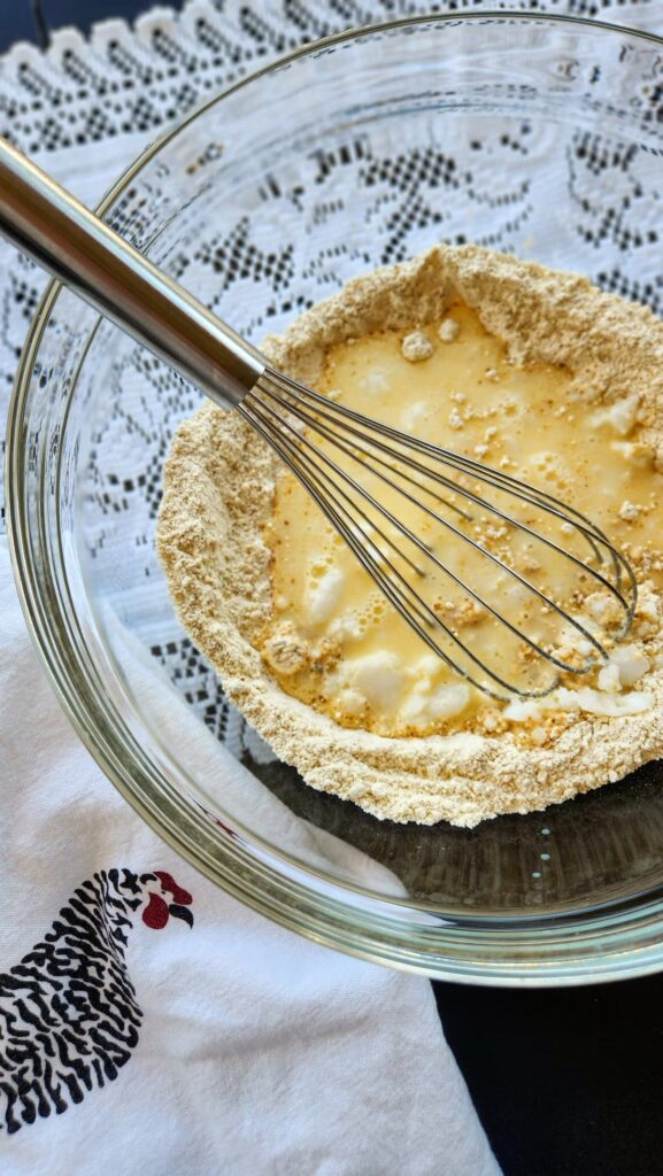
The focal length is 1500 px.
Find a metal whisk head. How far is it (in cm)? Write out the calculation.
Position in the image: (457, 543)
Edge pixels: (252, 392), (606, 656)
Size in pixels = √((606 − 252)² + (656 − 392)²) = 442 px
Real size ≈ 11.5 cm
Depth = focal length × real size ÷ size in pixels = 1500 × 11.5 ÷ 442 = 39.0 cm
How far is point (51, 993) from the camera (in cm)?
38.4
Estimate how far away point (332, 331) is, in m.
0.404
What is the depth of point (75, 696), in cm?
37.0
